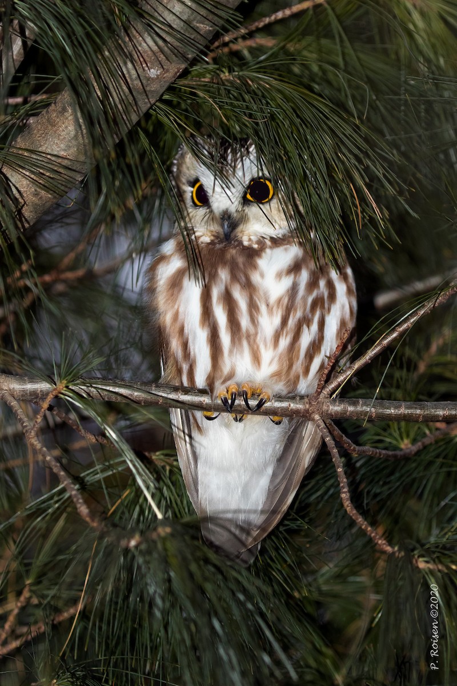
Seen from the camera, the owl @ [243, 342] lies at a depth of 40.1 centimeters.
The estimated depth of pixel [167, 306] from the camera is 41.4 centimeters.
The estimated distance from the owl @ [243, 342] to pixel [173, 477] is 6.7 centimeters.
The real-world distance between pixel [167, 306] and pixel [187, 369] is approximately 3.0 centimeters.
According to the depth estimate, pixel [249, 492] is 44.9 centimeters from the camera.
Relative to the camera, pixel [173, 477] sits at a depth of 40.5 centimeters.
